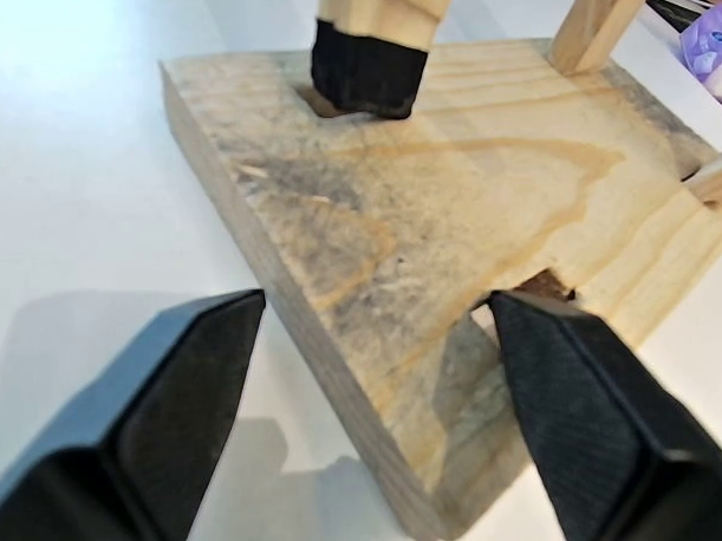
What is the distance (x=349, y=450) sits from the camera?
0.099 metres

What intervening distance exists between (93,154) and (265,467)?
0.115 metres

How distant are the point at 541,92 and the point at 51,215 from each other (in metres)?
0.204

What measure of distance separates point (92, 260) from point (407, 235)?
0.093 meters

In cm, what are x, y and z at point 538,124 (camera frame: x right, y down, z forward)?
(7.7, -6.3, 15.8)

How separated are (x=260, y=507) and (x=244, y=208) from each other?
0.078 metres

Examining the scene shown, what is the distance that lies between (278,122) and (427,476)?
0.107 m

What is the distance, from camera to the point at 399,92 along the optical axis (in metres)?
0.132

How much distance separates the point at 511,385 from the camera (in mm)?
86

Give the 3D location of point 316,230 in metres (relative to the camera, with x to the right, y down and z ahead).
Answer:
(-0.012, -0.011, 0.098)

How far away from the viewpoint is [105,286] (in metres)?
0.104

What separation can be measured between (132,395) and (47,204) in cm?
9.3

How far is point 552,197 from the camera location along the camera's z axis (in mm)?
133

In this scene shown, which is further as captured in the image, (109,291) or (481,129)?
(481,129)

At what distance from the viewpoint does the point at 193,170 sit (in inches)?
5.02

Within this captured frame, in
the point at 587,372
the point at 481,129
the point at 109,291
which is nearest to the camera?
the point at 587,372

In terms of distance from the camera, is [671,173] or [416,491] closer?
[416,491]

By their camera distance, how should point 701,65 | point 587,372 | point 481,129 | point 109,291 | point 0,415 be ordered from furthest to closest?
point 701,65 > point 481,129 > point 109,291 > point 0,415 > point 587,372

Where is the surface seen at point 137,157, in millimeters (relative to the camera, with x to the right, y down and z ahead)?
(-77, -39, 127)

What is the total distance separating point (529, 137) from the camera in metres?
0.150

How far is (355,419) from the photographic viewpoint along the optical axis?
90 millimetres

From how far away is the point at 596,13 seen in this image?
0.615ft

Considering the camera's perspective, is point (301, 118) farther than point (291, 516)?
Yes
